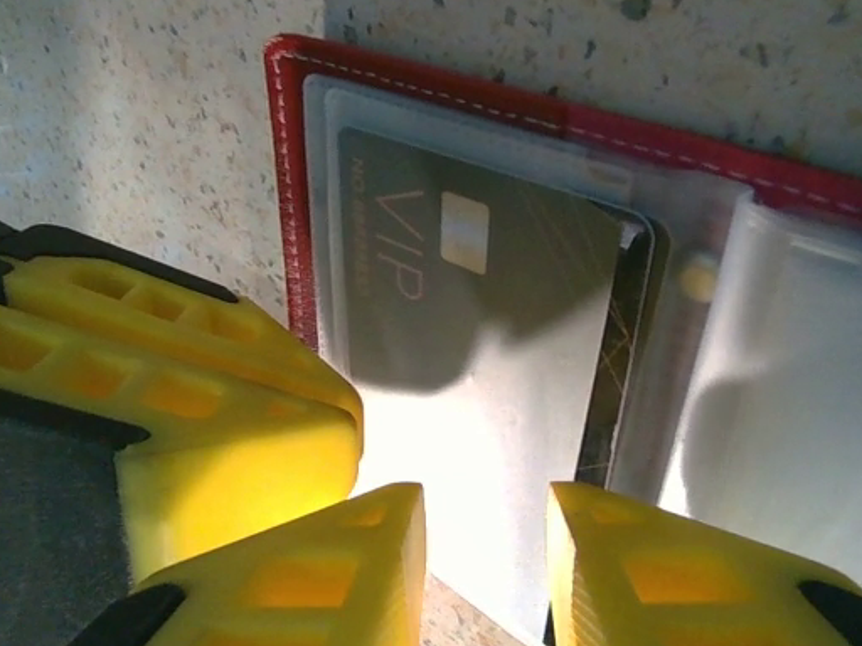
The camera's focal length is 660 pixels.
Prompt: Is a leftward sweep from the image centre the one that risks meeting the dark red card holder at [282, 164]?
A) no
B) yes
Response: B

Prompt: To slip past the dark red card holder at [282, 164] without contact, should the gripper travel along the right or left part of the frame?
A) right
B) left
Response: A

